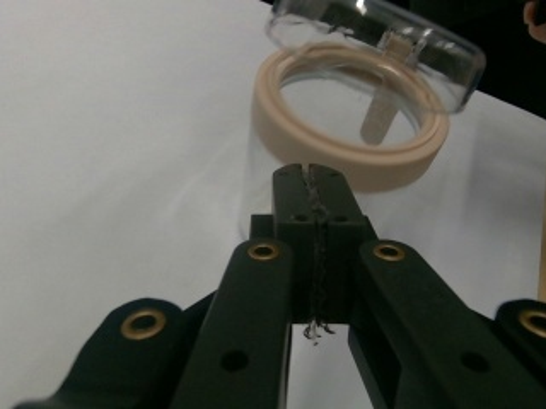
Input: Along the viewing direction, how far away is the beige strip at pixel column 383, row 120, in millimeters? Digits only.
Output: 167
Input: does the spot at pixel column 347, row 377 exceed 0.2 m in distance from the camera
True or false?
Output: False
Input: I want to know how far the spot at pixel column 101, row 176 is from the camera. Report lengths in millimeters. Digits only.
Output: 222
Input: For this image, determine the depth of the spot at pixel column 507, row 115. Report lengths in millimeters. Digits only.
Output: 323
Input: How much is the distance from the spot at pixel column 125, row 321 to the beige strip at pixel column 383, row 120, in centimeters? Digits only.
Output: 14.2
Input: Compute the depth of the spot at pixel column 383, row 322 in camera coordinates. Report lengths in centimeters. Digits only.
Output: 6.5
